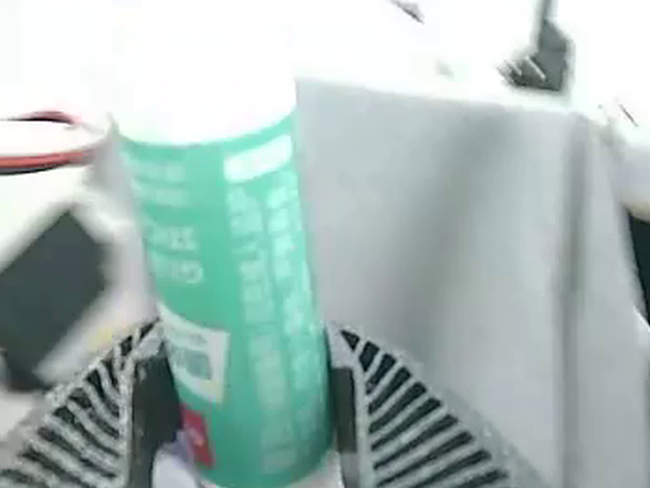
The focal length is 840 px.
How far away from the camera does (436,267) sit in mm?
606

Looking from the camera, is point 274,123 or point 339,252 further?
point 339,252

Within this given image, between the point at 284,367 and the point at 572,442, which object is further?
the point at 572,442

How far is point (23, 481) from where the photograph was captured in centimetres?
9.3

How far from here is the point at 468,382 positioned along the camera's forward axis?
604 millimetres

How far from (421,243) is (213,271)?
51.2 centimetres

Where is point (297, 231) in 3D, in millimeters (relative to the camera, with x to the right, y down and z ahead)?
(-4, -2, 109)

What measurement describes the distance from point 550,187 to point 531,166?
0.063 ft

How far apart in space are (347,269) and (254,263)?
53.1 centimetres

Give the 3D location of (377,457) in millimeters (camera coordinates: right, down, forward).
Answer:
(6, 25, 99)

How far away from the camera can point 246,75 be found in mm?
96

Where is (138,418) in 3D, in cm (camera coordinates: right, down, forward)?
(-2.3, 2.2, 10.6)

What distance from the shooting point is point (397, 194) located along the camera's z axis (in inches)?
24.09

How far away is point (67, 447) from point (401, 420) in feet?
0.13

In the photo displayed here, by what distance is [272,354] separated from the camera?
11.0cm

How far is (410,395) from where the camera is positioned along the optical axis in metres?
0.11

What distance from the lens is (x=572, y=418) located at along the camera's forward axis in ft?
1.93

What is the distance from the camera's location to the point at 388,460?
99mm

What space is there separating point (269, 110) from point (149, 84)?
0.01 metres

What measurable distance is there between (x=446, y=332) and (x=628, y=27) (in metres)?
1.45

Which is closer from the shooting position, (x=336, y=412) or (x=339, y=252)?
(x=336, y=412)
